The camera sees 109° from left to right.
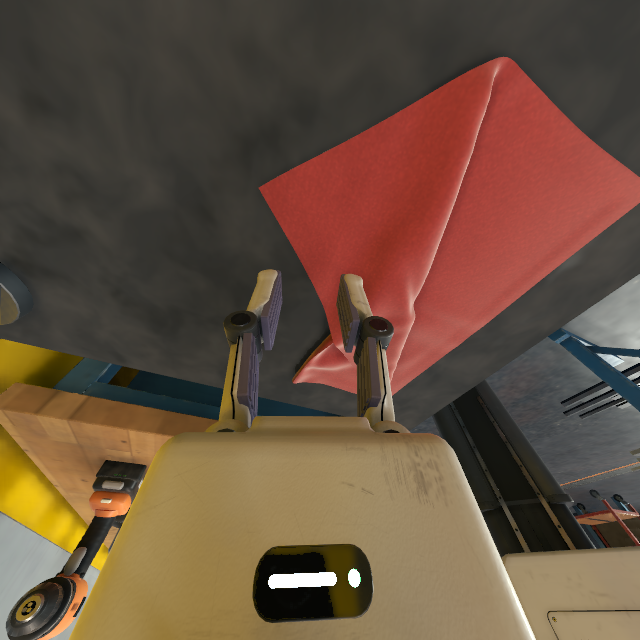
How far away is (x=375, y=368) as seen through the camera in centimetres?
8.7

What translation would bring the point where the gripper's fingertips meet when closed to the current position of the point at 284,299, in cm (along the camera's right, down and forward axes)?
(-2.7, -0.8, 7.6)

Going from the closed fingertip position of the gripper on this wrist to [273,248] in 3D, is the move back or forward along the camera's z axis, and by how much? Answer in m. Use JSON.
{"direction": "forward", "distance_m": 0.046}

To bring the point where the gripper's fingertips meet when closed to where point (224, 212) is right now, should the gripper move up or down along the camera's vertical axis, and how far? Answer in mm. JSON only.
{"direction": "up", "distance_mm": 67}

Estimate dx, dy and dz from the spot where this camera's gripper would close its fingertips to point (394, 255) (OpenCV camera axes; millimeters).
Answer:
(61, -37, 33)

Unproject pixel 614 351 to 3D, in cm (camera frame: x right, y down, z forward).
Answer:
(159.4, 17.1, 122.4)

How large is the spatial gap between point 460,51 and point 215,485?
0.685 feet

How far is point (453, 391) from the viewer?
310mm

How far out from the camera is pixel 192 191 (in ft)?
0.511

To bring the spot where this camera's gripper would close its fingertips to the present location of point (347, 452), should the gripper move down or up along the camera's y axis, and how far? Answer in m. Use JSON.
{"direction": "down", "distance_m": 0.041}

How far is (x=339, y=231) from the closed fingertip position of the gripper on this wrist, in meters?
0.071

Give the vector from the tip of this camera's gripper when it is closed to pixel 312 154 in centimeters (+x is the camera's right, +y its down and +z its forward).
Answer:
(0.1, -9.4, 0.8)

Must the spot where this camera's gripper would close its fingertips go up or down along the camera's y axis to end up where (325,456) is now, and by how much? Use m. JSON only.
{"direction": "down", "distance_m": 0.041}

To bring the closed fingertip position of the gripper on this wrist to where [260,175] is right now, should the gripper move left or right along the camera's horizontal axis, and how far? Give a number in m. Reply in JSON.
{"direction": "left", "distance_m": 0.034}

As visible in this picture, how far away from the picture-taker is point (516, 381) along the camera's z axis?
1.789 metres

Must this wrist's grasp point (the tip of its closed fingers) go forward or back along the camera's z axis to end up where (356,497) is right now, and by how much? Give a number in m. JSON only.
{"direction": "back", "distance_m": 0.091}

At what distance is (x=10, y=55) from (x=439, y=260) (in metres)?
0.282

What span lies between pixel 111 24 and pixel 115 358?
0.275m

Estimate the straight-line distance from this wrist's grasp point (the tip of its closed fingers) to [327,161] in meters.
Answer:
0.091

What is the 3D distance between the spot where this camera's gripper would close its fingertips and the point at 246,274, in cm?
8.8
